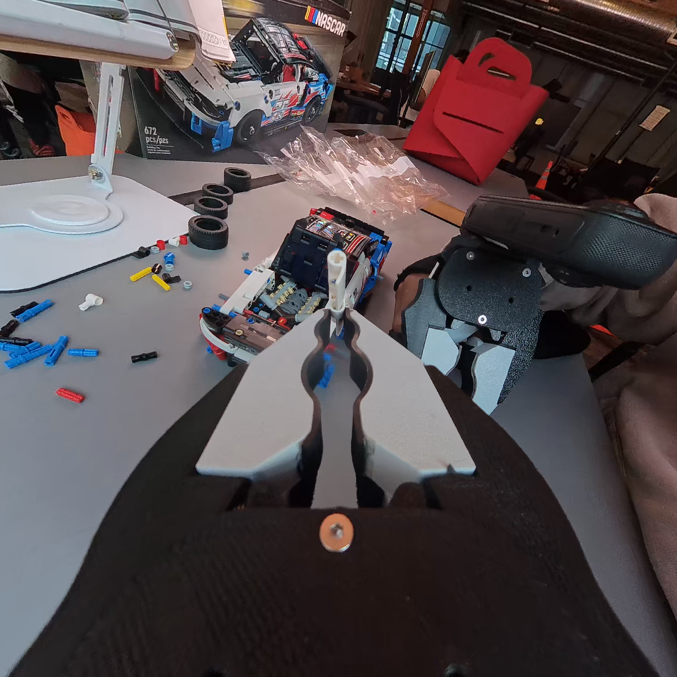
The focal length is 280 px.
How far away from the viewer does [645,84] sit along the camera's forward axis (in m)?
4.39

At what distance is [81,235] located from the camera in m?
0.28

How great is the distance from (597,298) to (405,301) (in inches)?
10.92

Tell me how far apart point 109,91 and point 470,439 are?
0.43 meters

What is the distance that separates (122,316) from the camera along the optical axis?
0.23 m

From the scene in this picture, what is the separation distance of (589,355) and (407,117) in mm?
2548

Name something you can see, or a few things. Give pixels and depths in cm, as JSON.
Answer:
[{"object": "grey tabletop", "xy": [153, 421], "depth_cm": 18.6}, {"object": "partly built lego car", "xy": [293, 289], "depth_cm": 27.8}]

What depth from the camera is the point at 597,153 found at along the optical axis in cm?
481.9

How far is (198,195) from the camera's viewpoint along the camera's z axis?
42.3cm

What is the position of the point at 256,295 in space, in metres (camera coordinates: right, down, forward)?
(-0.072, -0.037, 0.248)

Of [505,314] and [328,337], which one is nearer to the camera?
[328,337]

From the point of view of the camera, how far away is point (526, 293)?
189 millimetres

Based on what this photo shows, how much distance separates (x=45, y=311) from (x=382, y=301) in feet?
1.04

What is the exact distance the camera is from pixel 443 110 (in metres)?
0.84

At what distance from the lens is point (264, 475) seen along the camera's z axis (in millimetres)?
64

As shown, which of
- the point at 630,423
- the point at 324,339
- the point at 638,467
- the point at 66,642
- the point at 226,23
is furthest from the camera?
the point at 226,23

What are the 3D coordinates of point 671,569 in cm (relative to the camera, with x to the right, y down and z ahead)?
(21.4, 14.9, 18.3)

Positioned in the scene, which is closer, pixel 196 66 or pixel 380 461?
pixel 380 461
